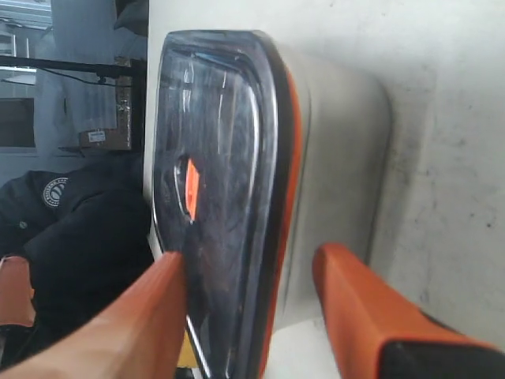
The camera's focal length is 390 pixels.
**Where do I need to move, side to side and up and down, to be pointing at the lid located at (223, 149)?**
Correction is 0.012 meters to the left and 0.030 meters up.

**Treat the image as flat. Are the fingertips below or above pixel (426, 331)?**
In the image, the fingertips are above pixel (426, 331).

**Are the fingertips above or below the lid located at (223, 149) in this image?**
The fingertips appear below the lid located at (223, 149) in the image.

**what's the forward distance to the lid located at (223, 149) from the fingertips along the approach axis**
Looks like 0.042 meters.

